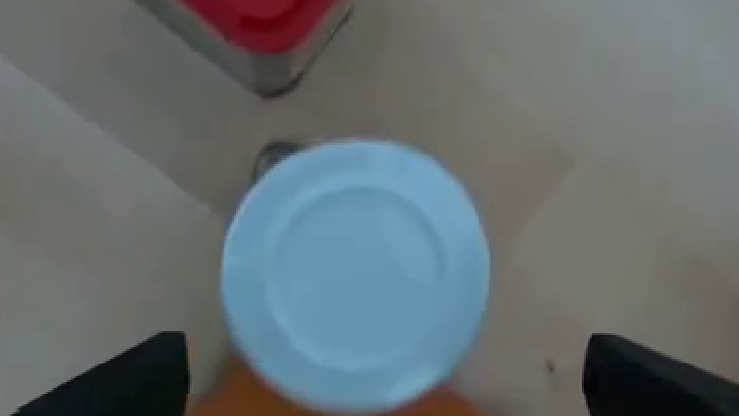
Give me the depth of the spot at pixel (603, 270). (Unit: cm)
22.8 cm.
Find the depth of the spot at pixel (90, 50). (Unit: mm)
200 mm.
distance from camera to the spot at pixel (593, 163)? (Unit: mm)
226 mm.
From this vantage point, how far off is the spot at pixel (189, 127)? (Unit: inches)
8.1 in.
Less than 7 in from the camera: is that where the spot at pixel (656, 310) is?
No.
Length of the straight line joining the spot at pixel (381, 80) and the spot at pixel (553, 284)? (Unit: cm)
9.1 cm.
